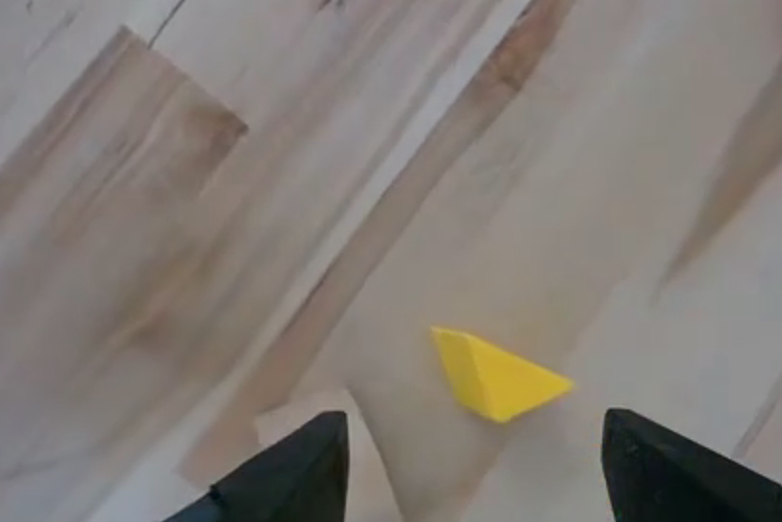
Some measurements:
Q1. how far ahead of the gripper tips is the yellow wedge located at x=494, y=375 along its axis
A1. 7.2 centimeters along the approach axis.

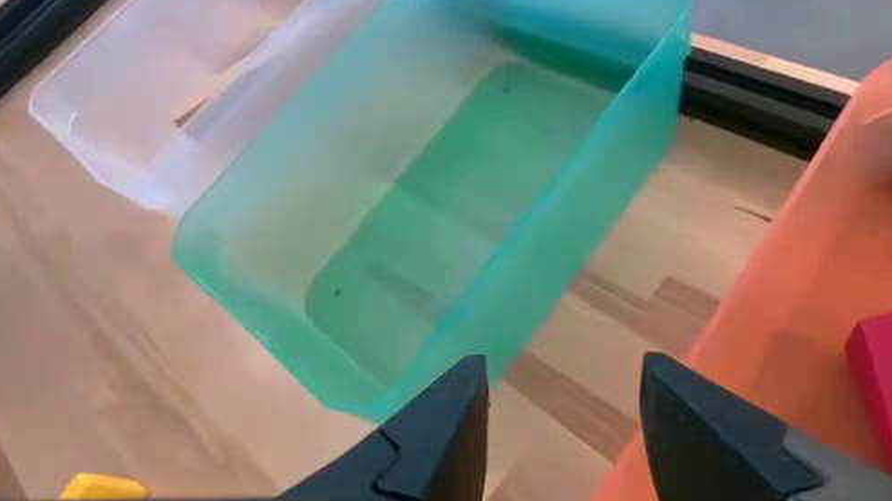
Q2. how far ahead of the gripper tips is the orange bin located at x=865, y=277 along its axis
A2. 9.9 centimeters along the approach axis.

